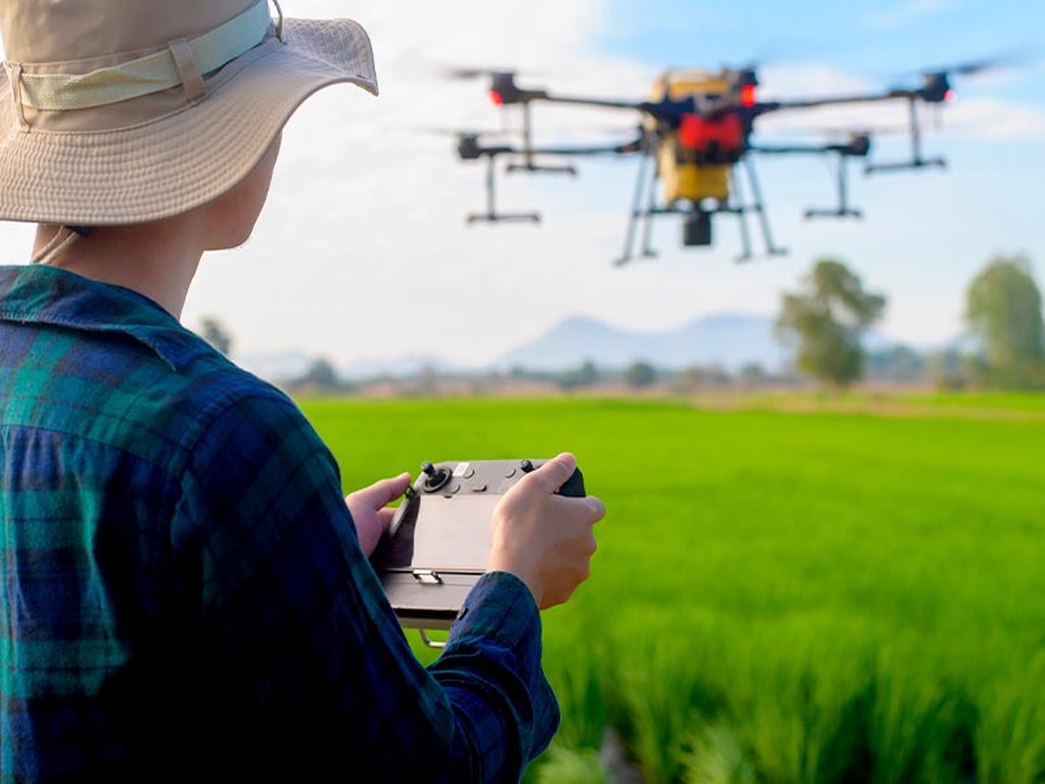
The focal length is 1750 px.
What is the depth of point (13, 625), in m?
1.325
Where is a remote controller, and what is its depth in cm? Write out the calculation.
Position in the image: (447, 536)
Opposite edges: (392, 606), (504, 460)
Apparent span = sqrt((504 - 392)^2 + (606 - 460)^2) = 184 px
Actual span: about 17.3 cm
Depth = focal length * actual span / apparent span = 1750 * 17.3 / 184 = 164.5 cm
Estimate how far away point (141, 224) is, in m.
1.366
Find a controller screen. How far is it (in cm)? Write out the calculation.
Position in the image: (444, 535)
Opposite edges: (380, 559), (493, 515)
Apparent span = sqrt((493 - 380)^2 + (559 - 515)^2) = 121 px
Actual span: about 11.3 cm
Depth = focal length * actual span / apparent span = 1750 * 11.3 / 121 = 163.4 cm
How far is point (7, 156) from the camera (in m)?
1.411
